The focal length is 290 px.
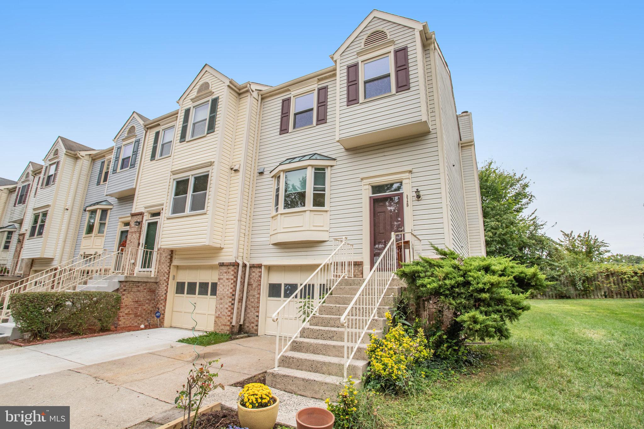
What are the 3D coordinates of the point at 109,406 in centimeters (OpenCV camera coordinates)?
(-283, 256, 388)

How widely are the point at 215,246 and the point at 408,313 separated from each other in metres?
6.88

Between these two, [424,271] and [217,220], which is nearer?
[424,271]

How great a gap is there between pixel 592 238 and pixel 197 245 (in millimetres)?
30692

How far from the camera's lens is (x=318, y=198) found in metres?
9.33

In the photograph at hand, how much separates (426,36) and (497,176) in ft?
63.9

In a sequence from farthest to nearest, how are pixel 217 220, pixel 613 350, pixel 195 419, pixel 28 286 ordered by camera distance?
pixel 28 286 > pixel 217 220 > pixel 613 350 > pixel 195 419

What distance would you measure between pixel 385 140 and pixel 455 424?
7.19 meters

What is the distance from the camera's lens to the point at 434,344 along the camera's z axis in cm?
520

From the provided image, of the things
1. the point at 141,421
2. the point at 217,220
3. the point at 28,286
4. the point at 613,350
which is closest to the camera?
the point at 141,421

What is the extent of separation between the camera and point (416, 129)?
317 inches

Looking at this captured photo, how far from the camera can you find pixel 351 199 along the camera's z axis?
8891mm

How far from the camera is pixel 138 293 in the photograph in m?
10.6

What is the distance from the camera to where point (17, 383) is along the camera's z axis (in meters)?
4.85

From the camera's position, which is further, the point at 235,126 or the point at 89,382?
the point at 235,126

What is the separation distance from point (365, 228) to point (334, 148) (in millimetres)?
3020

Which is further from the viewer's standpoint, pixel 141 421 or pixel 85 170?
pixel 85 170

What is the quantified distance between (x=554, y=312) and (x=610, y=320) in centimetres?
234

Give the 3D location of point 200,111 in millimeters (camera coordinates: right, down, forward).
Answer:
(-4930, -4208, 11828)

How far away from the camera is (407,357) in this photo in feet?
14.3

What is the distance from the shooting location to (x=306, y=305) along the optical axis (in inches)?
282

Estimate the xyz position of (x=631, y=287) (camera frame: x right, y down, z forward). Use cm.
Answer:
(1542, 362, 1450)

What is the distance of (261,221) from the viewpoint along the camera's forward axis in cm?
1040
